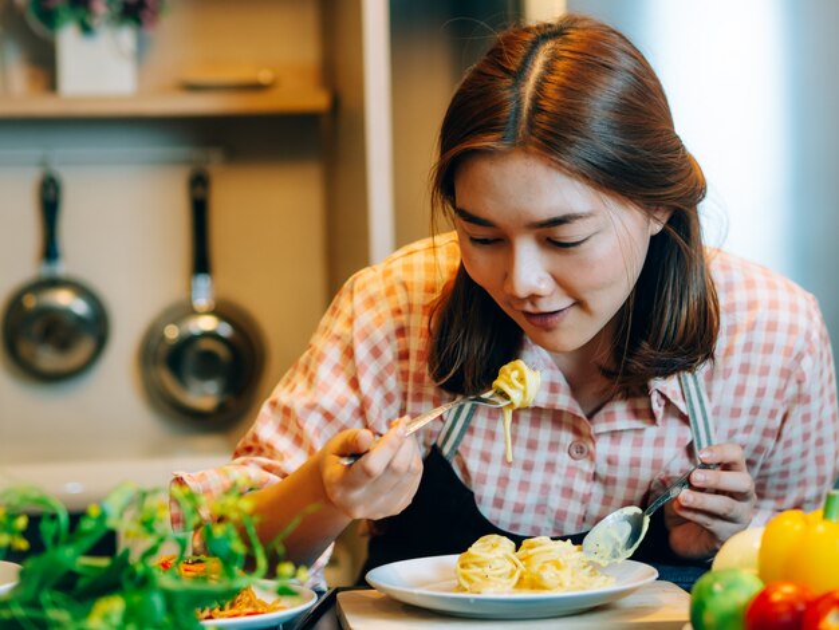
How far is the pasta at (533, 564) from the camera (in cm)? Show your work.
Opposite edges: (456, 578), (609, 578)
Physical size ≈ 13.5 cm
Size in pixels = 609 − 456 = 153 px
Focal length ≈ 1700 px
Depth = focal length × physical size / size in pixels = 1700 × 13.5 / 153 = 150.0 cm
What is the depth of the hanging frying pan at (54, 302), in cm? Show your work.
Opposite edges: (59, 180), (9, 360)
Physical size ≈ 31.8 cm
Size in pixels = √((59 − 9)² + (360 − 180)²) = 187 px
Depth = focal length × physical size / size in pixels = 1700 × 31.8 / 187 = 289.1 cm
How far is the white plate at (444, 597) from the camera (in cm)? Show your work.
Opposite edges: (365, 577), (648, 584)
Physical size ≈ 23.9 cm
Size in pixels = √((648 − 365)² + (584 − 577)²) = 283 px
Depth = focal length × physical size / size in pixels = 1700 × 23.9 / 283 = 143.6 cm
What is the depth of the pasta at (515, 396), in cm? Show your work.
Opposite edges: (538, 372), (506, 461)
Physical size ≈ 9.9 cm
Size in pixels = √((538 − 506)² + (461 − 372)²) = 95 px
Depth = focal length × physical size / size in pixels = 1700 × 9.9 / 95 = 177.2 cm
